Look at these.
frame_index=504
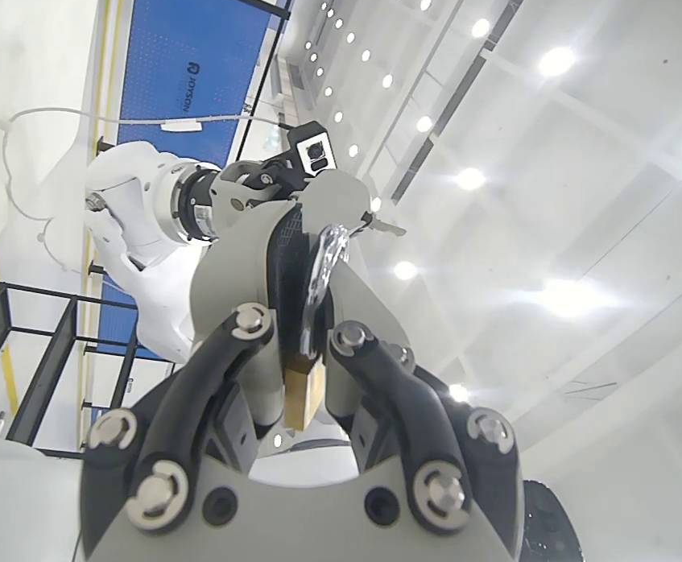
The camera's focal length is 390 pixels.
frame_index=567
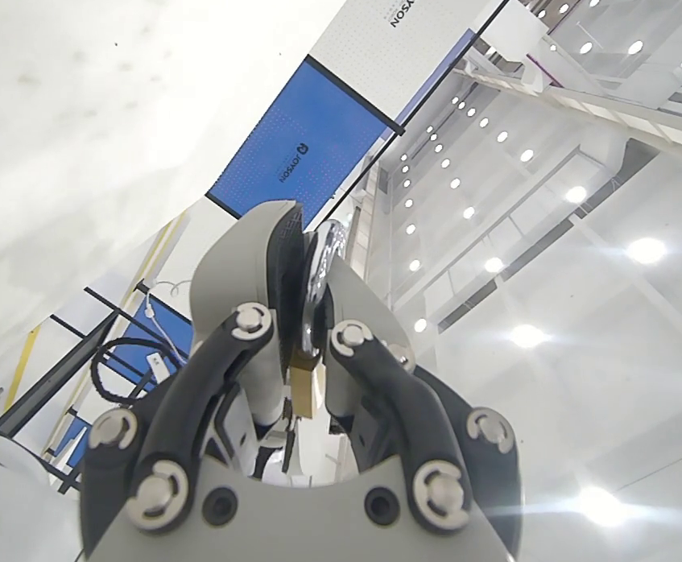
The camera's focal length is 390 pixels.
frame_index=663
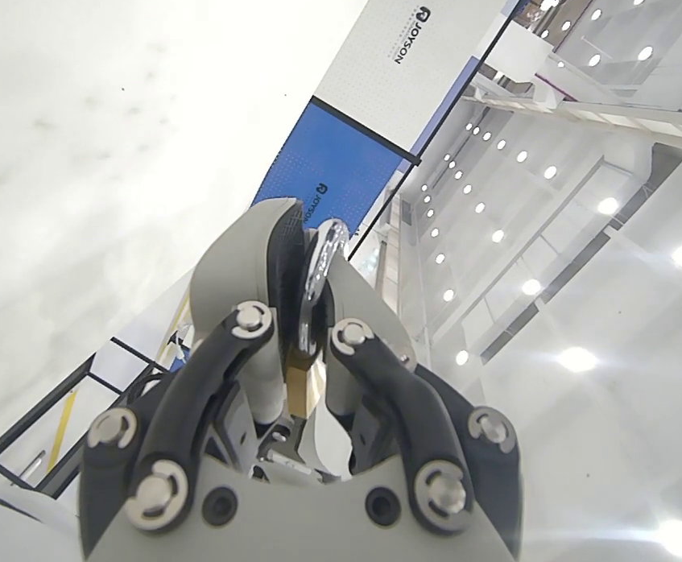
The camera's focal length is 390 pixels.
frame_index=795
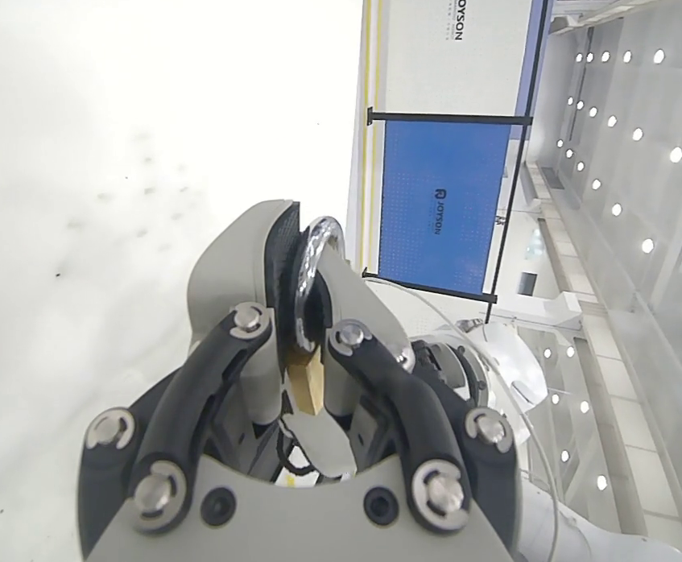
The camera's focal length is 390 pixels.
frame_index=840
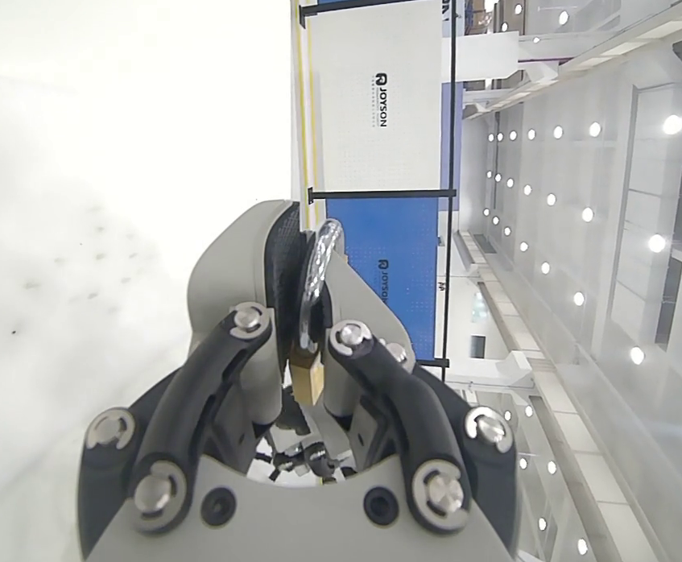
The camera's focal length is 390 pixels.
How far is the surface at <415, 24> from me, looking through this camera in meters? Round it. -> 2.4
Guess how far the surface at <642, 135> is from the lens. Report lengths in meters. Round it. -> 7.7
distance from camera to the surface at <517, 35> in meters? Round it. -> 8.7
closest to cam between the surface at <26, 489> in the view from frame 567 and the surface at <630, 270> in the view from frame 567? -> surface at <26, 489> in the view from frame 567
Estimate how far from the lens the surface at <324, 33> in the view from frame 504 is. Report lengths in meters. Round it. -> 11.1
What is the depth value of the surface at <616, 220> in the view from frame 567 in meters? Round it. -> 7.1
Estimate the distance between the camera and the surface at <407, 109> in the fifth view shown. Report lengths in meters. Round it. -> 2.7
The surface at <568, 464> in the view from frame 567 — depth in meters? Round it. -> 6.2
